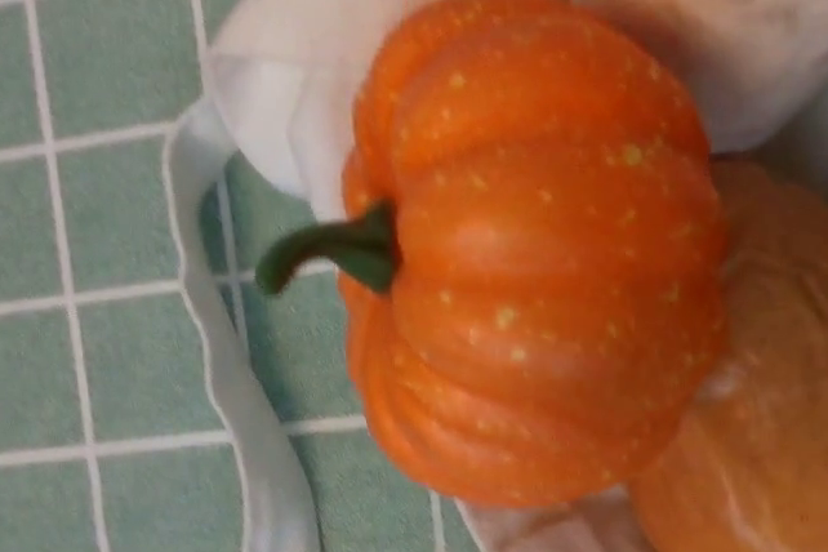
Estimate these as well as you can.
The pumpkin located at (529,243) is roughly 0.075 m across.
